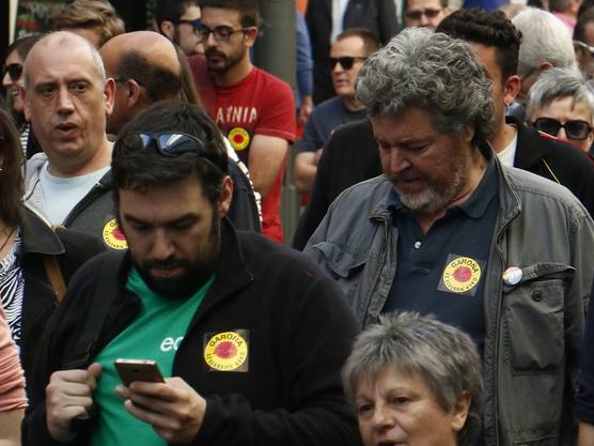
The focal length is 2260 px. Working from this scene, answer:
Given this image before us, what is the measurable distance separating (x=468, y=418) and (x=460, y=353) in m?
0.14

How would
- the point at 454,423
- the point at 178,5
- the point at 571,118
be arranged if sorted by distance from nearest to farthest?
the point at 454,423 → the point at 571,118 → the point at 178,5

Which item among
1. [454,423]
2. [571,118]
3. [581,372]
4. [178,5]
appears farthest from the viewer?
[178,5]

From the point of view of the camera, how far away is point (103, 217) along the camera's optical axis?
6797 mm

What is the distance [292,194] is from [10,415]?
7.84m

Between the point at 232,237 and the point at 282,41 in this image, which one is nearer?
the point at 232,237

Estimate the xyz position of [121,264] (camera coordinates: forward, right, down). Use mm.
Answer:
(4988, -385, 92)

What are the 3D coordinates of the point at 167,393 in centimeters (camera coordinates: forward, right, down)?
(448, -26, 33)

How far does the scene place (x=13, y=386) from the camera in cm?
511

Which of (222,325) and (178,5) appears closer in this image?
(222,325)

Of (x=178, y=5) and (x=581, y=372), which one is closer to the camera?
(x=581, y=372)

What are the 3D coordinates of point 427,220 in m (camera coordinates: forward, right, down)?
(5.83, 0.34, -0.01)

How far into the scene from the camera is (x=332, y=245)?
595cm

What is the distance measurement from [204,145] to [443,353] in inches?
26.8

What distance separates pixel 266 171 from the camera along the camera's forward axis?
956cm

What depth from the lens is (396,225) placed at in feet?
19.3

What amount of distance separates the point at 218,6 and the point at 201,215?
547 cm

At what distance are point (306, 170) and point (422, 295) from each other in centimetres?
462

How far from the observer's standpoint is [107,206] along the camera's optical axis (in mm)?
6840

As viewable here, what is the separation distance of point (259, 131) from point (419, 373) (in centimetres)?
545

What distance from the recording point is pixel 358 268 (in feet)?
19.2

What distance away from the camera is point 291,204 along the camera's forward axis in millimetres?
12839

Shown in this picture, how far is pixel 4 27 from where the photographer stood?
2321 centimetres
